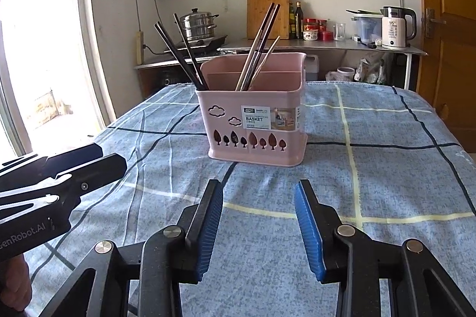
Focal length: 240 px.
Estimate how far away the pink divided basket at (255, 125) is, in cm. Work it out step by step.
Real size: about 14.1 cm
Opposite edges: (200, 110), (301, 109)
Size in the image = sqrt((301 - 200)^2 + (110 - 109)^2) = 101 px
Depth = focal length * real size / size in the image = 240 * 14.1 / 101 = 33.5 cm
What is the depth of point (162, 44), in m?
1.682
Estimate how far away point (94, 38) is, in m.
1.097
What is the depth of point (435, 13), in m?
0.957
